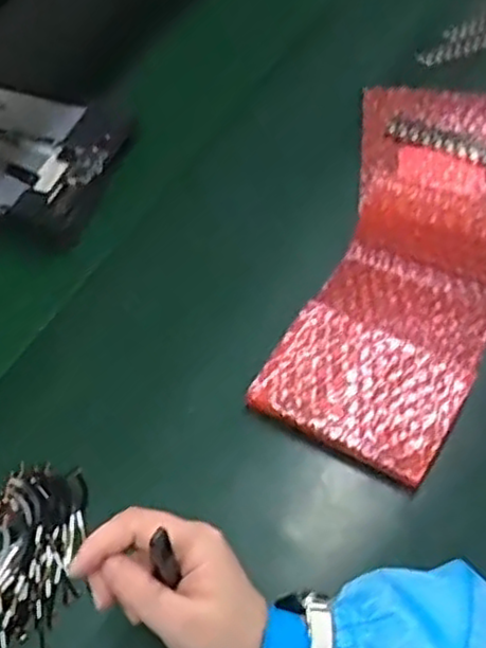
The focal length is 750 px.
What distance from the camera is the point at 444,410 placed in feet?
1.619

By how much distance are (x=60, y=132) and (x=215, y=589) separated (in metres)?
0.452

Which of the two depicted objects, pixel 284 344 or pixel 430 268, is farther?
pixel 430 268

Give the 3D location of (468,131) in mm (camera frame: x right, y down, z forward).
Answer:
(186, -152, 689)

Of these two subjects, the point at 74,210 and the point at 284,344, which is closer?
the point at 284,344

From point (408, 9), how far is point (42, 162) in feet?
1.620

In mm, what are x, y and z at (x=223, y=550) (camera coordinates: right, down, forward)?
(-9, 110, 348)

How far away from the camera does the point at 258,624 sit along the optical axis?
1.145 feet

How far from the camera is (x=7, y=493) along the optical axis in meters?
0.443

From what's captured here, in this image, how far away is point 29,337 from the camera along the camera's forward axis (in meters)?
0.652

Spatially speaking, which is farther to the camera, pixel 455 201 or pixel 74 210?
pixel 74 210

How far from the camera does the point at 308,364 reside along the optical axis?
511 mm

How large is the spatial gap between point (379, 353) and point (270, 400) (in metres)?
0.081

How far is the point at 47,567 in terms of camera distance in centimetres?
42.4

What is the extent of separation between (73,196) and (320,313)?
22.9 centimetres

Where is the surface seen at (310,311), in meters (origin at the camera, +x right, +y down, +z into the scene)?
(0.046, -0.004, 0.536)

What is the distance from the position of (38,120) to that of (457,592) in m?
0.515

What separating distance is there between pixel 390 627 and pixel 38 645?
202 mm

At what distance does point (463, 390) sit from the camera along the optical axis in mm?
502

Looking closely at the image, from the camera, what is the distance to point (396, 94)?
28.30 inches

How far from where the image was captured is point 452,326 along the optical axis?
21.94 inches
